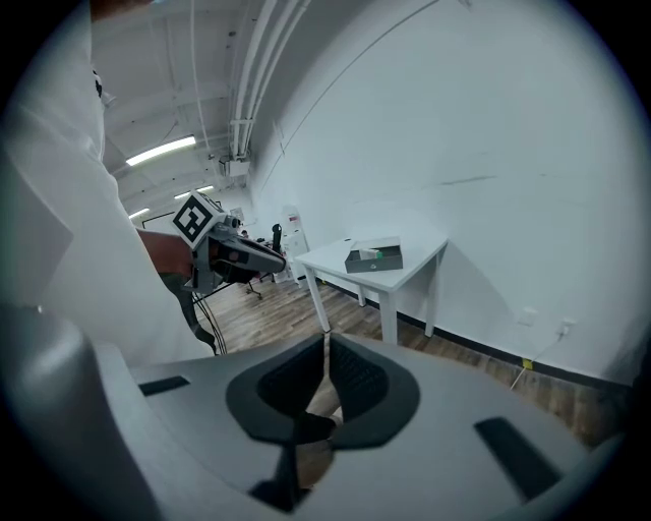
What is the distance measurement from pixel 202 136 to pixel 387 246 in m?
3.474

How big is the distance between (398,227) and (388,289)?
63.8 centimetres

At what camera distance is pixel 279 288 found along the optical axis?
2386 mm

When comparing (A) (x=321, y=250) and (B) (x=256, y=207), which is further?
(B) (x=256, y=207)

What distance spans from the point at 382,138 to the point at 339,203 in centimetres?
64.9

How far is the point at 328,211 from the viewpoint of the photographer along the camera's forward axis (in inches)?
59.82

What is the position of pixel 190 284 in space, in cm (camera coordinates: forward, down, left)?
(21.2, 4.4, 23.3)

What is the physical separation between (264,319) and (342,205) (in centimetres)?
149.2

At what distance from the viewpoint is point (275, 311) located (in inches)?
68.89

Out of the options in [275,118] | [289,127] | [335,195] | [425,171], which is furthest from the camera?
[275,118]

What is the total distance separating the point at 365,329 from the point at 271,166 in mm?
2848

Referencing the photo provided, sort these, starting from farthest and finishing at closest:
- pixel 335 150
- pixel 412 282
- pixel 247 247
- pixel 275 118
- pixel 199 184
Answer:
pixel 199 184 → pixel 275 118 → pixel 335 150 → pixel 412 282 → pixel 247 247

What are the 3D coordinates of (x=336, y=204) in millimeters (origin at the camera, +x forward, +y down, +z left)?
(1378, -508, -90)

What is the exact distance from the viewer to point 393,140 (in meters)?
0.743

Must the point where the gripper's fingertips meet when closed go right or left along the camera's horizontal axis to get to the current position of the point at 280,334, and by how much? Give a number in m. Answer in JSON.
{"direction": "left", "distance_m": 0.435}

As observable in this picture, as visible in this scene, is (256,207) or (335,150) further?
(256,207)

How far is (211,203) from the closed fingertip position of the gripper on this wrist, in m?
0.238

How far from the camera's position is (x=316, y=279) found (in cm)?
229.8

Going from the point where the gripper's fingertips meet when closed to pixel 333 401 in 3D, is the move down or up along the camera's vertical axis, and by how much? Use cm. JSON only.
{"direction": "down", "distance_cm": 78.0}

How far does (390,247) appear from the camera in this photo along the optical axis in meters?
0.646

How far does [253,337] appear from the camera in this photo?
1365mm

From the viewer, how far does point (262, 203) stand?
3.531m

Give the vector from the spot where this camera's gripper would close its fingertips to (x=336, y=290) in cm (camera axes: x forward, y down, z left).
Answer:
(180.0, 34.8, -12.9)

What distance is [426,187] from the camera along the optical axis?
70.7 centimetres

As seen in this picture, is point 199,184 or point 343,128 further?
point 199,184

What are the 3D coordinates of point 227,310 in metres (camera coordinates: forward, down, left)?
(2.019, 0.786, 1.492)

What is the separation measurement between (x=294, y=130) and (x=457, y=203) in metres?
1.842
